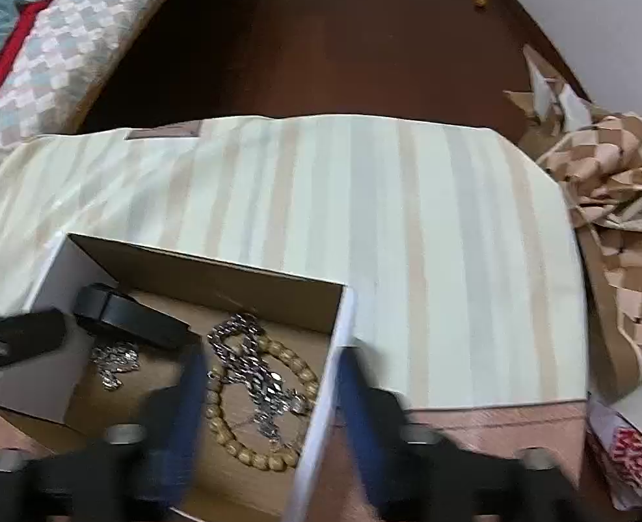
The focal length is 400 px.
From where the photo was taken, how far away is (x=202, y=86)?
109.1 centimetres

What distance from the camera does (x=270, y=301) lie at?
0.216m

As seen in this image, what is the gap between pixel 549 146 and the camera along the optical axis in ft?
1.945

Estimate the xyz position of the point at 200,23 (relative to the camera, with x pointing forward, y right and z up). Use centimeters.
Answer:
(130.6, -44.3, 92.4)

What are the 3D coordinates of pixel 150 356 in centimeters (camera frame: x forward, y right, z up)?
(23.8, -10.9, -6.2)

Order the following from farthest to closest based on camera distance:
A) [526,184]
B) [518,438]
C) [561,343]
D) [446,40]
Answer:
[446,40] > [526,184] > [561,343] > [518,438]

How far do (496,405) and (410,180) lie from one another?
166 millimetres

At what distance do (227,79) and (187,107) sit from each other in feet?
0.508

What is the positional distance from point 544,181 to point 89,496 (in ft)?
1.021

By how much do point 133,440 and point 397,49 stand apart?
127.4 centimetres

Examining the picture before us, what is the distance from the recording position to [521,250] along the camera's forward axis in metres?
0.250

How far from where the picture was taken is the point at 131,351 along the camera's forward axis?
239 millimetres

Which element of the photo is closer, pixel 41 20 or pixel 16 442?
pixel 16 442

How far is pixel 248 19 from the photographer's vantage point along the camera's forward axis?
127.7 centimetres

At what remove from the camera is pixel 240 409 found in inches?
8.66

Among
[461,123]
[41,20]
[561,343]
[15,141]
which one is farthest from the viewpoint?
[461,123]

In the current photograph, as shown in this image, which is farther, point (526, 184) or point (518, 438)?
point (526, 184)

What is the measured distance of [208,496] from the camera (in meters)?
0.189

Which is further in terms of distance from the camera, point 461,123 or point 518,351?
point 461,123

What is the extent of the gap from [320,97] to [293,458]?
3.238 ft

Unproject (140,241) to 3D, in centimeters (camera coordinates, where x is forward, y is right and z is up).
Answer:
(28.1, -13.6, 1.5)

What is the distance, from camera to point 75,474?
6.1cm

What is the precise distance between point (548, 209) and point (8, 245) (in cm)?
45.5
